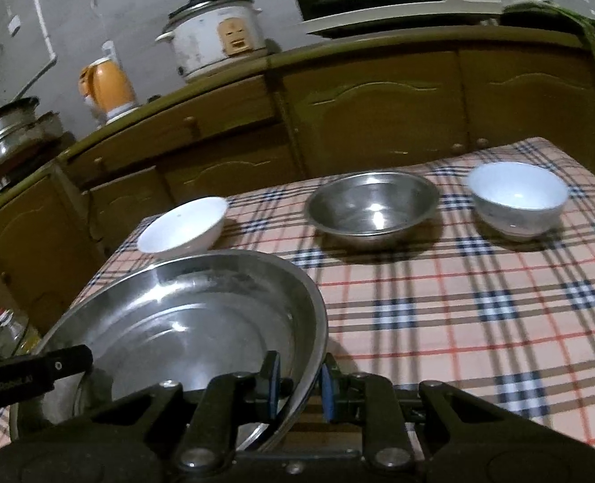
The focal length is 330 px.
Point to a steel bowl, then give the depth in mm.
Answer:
[374,208], 443 mm

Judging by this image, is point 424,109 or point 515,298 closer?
point 515,298

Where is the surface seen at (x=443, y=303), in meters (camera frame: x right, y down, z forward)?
(0.138, 0.055, 0.290)

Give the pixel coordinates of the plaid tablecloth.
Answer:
[494,307]

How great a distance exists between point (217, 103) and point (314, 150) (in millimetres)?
241

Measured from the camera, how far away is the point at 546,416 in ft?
0.534

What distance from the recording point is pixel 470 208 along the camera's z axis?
16.07 inches

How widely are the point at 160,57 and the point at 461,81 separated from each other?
110.7 cm

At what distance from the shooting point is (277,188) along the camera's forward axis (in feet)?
2.043

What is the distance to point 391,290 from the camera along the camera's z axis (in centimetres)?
32.5

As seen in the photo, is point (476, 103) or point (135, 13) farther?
point (135, 13)

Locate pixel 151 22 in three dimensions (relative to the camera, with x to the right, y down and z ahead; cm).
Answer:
(-56.4, -89.3, 102.7)

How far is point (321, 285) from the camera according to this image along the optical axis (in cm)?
35.8

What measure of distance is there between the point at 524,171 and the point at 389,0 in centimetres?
49.0

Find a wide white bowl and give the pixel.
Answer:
(181, 230)

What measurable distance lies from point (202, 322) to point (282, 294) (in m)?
0.062

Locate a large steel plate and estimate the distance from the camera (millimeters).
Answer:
[203,324], 211 millimeters

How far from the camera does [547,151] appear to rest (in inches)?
19.21

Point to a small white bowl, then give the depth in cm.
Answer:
(517,200), 35.5 cm

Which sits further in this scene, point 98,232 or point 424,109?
point 98,232

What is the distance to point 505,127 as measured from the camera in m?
0.582

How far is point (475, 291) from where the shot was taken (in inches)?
11.41
